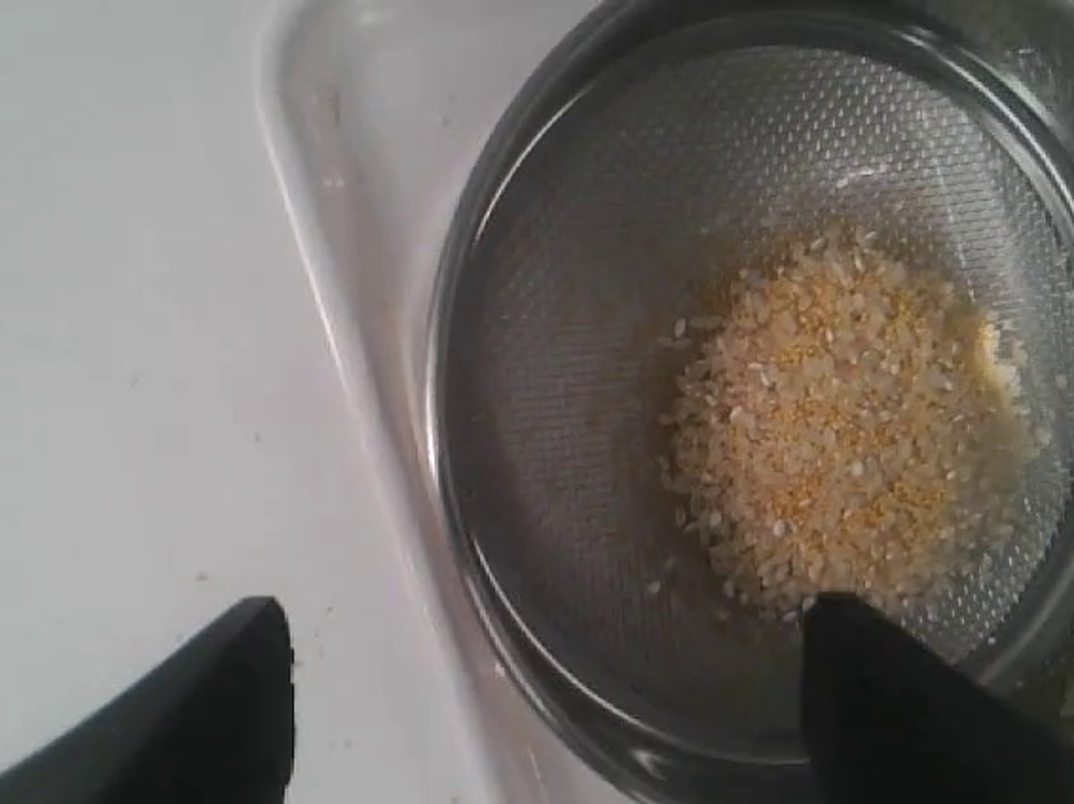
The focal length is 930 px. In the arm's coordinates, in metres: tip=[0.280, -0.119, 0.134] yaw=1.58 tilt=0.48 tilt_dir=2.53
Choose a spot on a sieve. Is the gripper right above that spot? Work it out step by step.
Sieve: at (691, 137)
Spot straight below the gripper: (405, 554)
Offset right in the image ≈ 0.075 m
Offset up in the image ≈ 0.108 m
Image right, in the arm's axes = (cos(yaw), sin(yaw)) = (cos(1.58), sin(1.58)) = (-0.009, 1.000)
Image up, in the arm's axes = (-sin(yaw), cos(yaw)) = (-1.000, -0.009)
Move = offset right × image right + offset up × image up = 0.075 × (-0.009, 1.000) + 0.108 × (-1.000, -0.009) = (-0.109, 0.074) m
Goal = tip + move = (0.280, -0.119) + (-0.109, 0.074) = (0.171, -0.045) m
Distance to move = √((-0.109)² + 0.074²) = 0.132 m
Lined up (within 0.02 m)? 0.132 ≥ 0.02, so no
